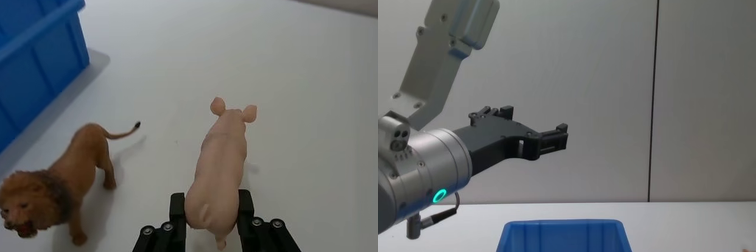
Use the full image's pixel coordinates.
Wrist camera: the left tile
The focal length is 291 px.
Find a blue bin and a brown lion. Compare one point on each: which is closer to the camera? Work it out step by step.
Blue bin: pixel (36, 33), depth ~ 22.7 cm
Brown lion: pixel (62, 181), depth ~ 16.0 cm
Comparison: 16.0 < 22.7
Closer to the camera: brown lion
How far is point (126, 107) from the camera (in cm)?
27.6
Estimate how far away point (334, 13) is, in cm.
41.8
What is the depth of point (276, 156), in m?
0.250
